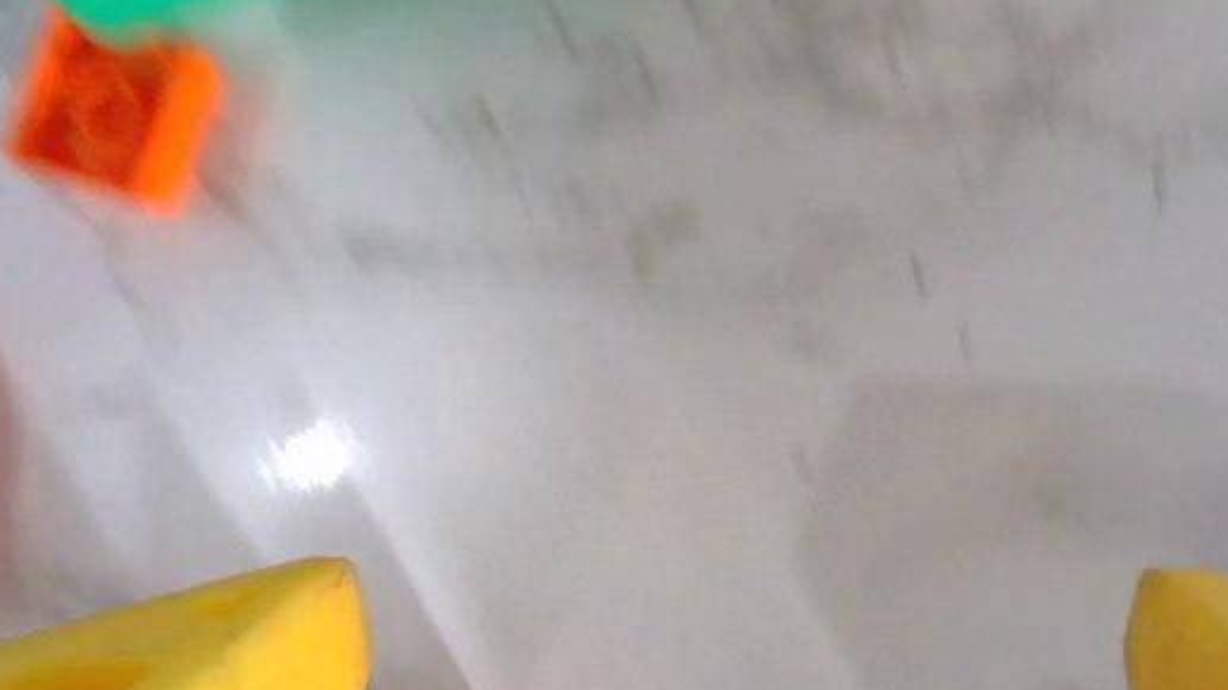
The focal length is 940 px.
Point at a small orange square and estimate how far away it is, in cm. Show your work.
Pixel: (115, 120)
Endpoints: (26, 79), (202, 138)
Apparent span = √((202 − 26)² + (138 − 79)²) = 186 px
Actual span ≈ 3.5 cm
Distance = focal length × actual span ÷ apparent span = 940 × 3.5 ÷ 186 = 17.7 cm
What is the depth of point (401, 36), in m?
0.186
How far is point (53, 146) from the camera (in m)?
0.179
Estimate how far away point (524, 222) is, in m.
0.181
